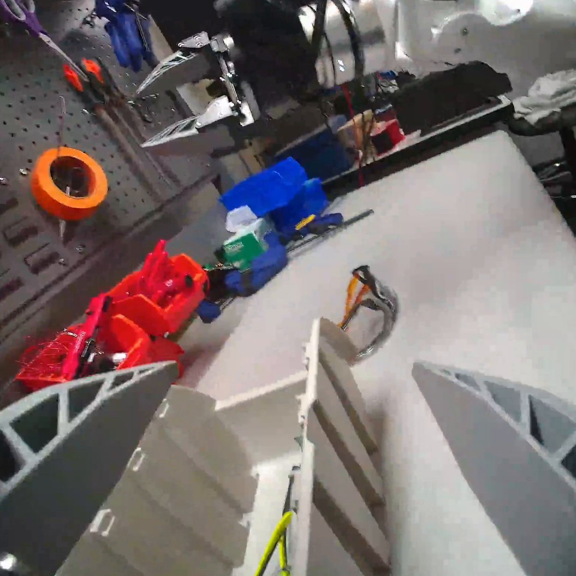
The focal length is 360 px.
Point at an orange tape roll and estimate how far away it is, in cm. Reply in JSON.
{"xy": [51, 197], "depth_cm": 50.3}
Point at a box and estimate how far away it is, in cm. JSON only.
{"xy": [246, 245], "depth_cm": 81.3}
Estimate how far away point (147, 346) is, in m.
0.424
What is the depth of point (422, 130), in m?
1.019
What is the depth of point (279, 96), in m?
0.308
